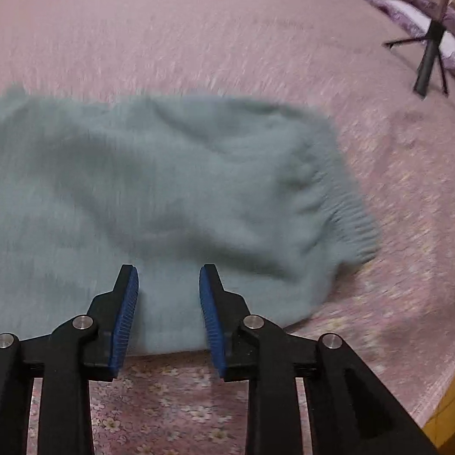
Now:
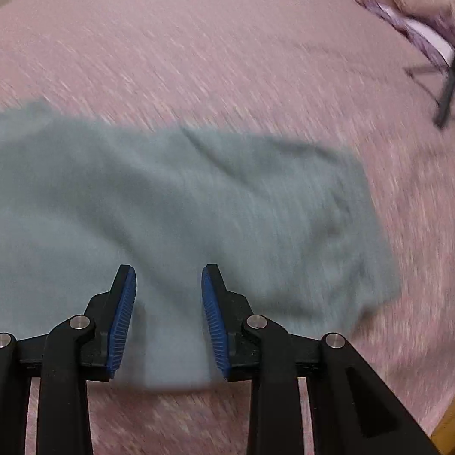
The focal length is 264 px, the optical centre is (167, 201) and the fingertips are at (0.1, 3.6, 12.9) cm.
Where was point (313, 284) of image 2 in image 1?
[286, 243]
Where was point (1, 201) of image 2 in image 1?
out of view
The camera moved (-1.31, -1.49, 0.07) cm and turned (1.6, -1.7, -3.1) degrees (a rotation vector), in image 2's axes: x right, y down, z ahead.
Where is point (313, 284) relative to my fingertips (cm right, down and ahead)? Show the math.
Match in image 1: (286, 243)
Lens distortion: too large to triangulate
Depth by eye ≈ 12.7 cm
Right of the camera ≈ 8.2 cm
Down from the camera ≈ 4.7 cm
From the fingertips = (right, down, depth) - fingertips = (8.2, 4.7, 12.7) - (0.1, 3.6, 12.9) = (8.1, 1.1, -0.2) cm
Between the fingers? no
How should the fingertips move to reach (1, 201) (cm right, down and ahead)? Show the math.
Match in image 1: out of view, so can't triangulate
Depth by eye ≈ 16.5 cm
Right of the camera ≈ -12.1 cm
Down from the camera ≈ 0.0 cm
From the fingertips = (right, down, depth) - fingertips = (-12.1, 0.0, 16.5) - (0.1, 3.6, 12.9) = (-12.2, -3.6, 3.6) cm
Between the fingers? no
